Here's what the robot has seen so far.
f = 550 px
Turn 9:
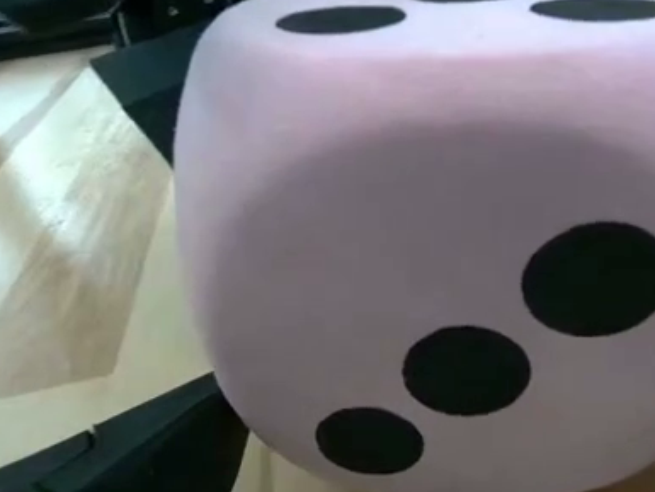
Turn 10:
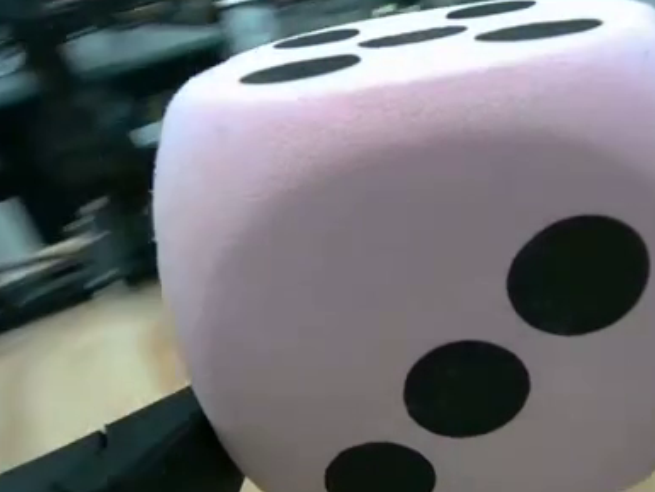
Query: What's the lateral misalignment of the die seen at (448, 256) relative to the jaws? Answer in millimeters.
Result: left by 6mm
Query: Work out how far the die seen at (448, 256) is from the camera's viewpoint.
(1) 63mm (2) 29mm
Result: (1)
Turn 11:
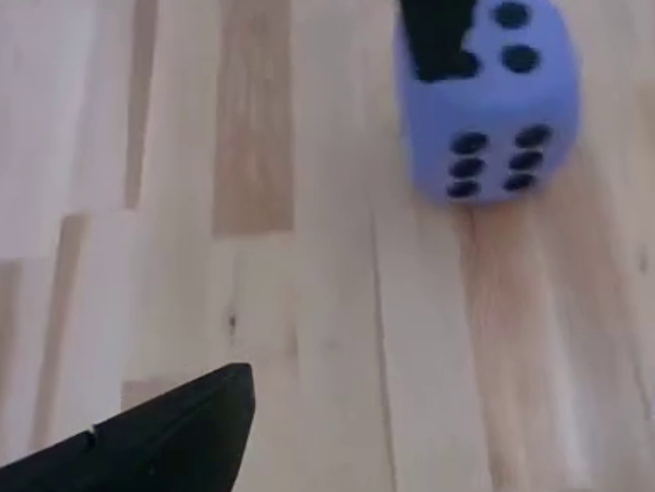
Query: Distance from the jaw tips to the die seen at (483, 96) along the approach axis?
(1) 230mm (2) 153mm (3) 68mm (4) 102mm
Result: (2)
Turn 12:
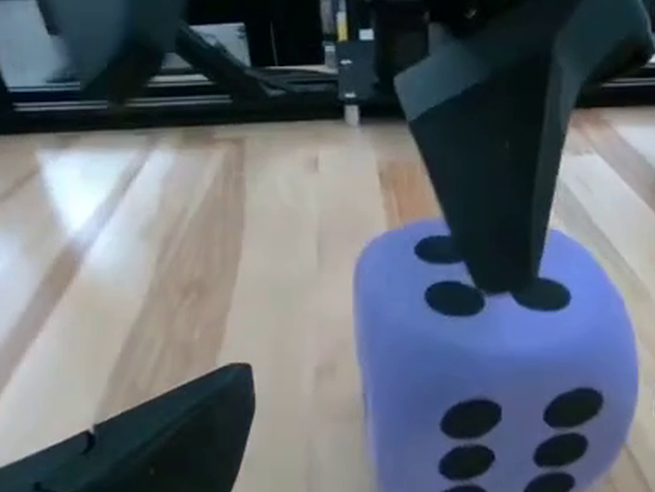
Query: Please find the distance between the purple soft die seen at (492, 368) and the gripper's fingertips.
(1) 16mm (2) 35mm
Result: (2)
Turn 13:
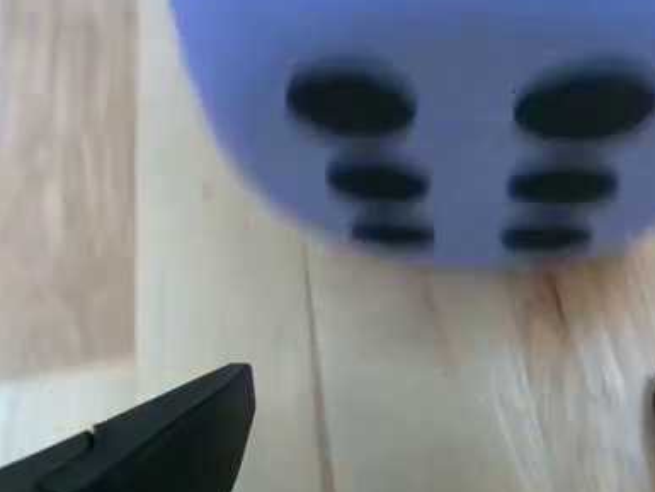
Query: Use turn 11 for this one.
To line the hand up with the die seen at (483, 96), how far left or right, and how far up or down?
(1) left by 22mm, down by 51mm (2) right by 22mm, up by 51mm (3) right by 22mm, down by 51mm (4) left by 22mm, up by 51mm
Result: (2)
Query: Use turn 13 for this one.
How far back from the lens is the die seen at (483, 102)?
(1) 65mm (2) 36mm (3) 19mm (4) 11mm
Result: (1)
